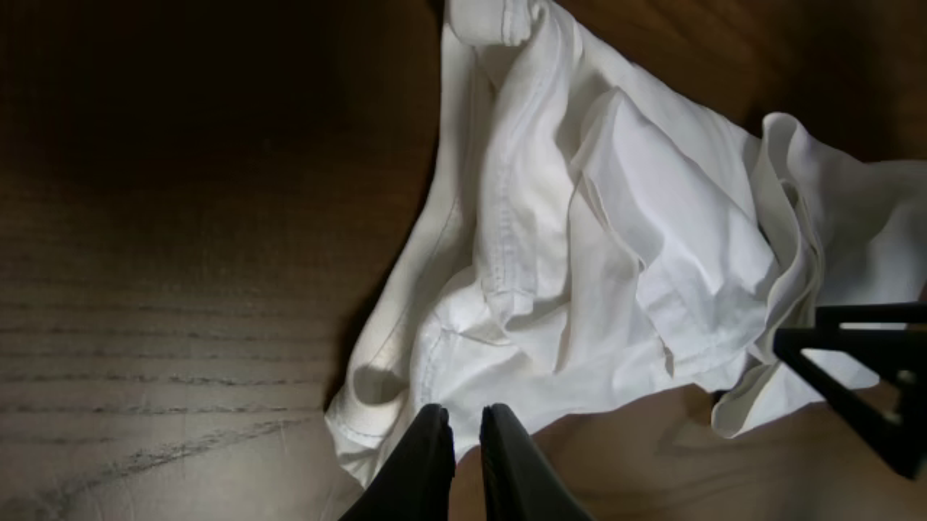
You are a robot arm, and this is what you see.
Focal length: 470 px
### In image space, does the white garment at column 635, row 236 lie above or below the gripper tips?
above

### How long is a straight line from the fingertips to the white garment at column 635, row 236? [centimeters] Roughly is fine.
13cm

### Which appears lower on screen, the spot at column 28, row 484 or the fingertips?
the spot at column 28, row 484

